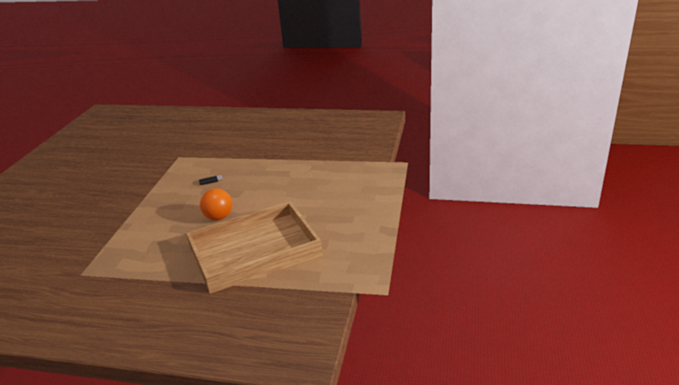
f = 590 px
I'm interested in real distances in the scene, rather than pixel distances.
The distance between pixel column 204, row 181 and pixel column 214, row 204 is 15.8 centimeters.
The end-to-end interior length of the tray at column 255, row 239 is 17.5 centimeters.
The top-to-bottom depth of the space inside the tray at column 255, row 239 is 2.4 centimeters.
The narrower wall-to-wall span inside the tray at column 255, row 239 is 12.4 centimeters.
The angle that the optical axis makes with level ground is 31 degrees.
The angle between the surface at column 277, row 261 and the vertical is 0 degrees.
